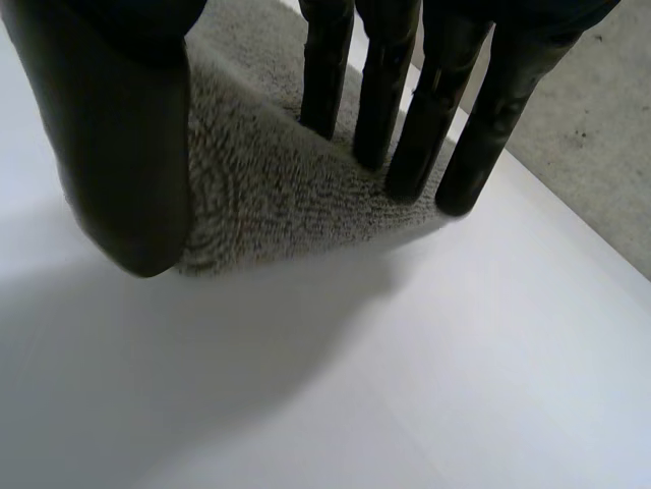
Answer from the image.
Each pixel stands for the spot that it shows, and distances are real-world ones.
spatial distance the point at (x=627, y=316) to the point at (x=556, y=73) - 32.0 centimeters
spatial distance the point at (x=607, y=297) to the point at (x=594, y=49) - 31.3 centimeters
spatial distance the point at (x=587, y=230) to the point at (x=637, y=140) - 12.5 centimeters
